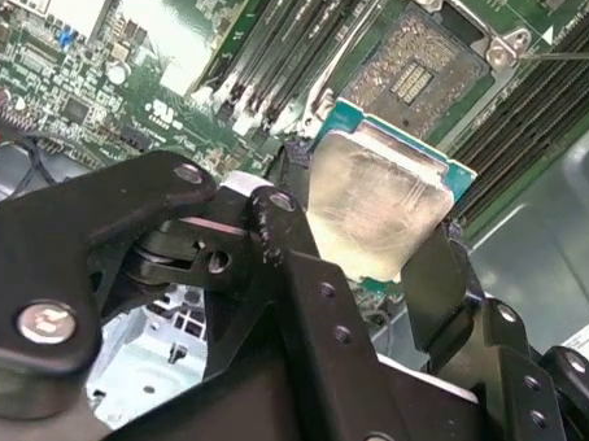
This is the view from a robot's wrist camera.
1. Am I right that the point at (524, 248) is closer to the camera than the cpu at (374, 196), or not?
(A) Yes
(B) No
(B)
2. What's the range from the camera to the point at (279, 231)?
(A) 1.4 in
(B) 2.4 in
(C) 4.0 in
(C)
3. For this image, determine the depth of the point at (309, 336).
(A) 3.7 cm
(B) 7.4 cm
(B)
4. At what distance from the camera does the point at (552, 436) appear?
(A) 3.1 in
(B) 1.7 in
(A)
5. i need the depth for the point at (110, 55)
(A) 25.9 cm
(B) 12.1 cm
(A)
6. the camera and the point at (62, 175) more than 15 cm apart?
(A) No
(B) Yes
(B)
